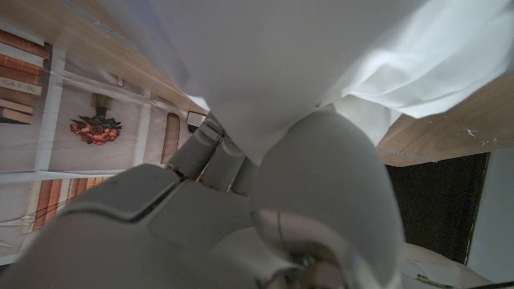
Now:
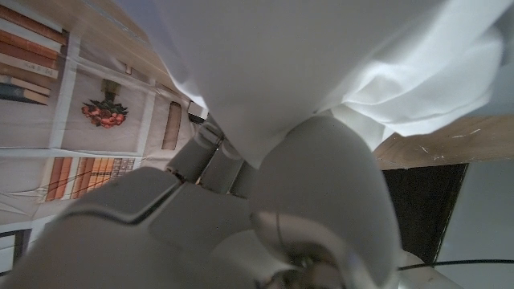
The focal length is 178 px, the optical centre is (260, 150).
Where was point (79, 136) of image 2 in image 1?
[68, 156]
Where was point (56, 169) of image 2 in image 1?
[44, 194]
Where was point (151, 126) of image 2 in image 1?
[148, 140]
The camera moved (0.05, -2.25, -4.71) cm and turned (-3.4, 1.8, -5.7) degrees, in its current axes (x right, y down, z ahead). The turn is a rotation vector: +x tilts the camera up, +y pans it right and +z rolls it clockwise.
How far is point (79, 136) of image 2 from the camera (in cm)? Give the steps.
Match in image 1: (68, 156)
Lens distortion: small
Without the rotation = (68, 156) rotated by (3.4, -1.8, 5.7) degrees = (56, 125)
Disparity in x = 56 - 79 = -23 px
Pixels from centre = 56 - 260 = -204 px
Depth = (focal length * move right - pixels from centre * move ahead) / disparity = (178 * 0.05 - (-204) * (-4.71)) / (-23) = (8.9 - 960.84) / (-23) = -951.94 / (-23) = 41.4 cm
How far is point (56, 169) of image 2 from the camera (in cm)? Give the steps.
Match in image 1: (44, 194)
Lens distortion: small
Without the rotation = (44, 194) rotated by (3.4, -1.8, 5.7) degrees = (29, 162)
Disparity in x = 29 - 56 = -27 px
Pixels from centre = 29 - 260 = -231 px
Depth = (focal length * move right - pixels from centre * move ahead) / disparity = (178 * 0.05 - (-231) * (-4.71)) / (-27) = (8.9 - 1088.01) / (-27) = -1079.11 / (-27) = 40.0 cm
